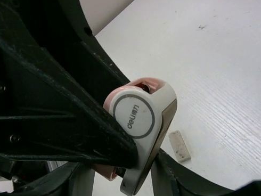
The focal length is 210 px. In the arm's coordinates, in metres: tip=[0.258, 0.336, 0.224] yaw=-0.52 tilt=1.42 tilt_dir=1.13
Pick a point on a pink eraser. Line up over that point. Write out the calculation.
Pink eraser: at (139, 117)
Going straight down, the gripper lands at: (122, 150)
Gap right in the picture ~ 0.036 m
Gap up in the picture ~ -0.013 m (measured in the arm's xy plane; from this camera angle, the point appears above the landing spot)
Picture right, in the arm's axes = (cos(yaw), sin(yaw)) = (cos(-0.52), sin(-0.52)) = (0.868, -0.497)
Picture up, in the arm's axes = (-sin(yaw), cos(yaw)) = (0.497, 0.868)
Move = gap right * picture right + gap up * picture up = 0.036 * (0.868, -0.497) + (-0.013) * (0.497, 0.868) = (0.025, -0.029) m
Goal = tip + move = (0.258, 0.336) + (0.025, -0.029) = (0.283, 0.307) m
Length of the move = sqrt(0.025**2 + (-0.029)**2) = 0.038 m
Lined up already (within 0.02 m)? 0.038 >= 0.02, so no
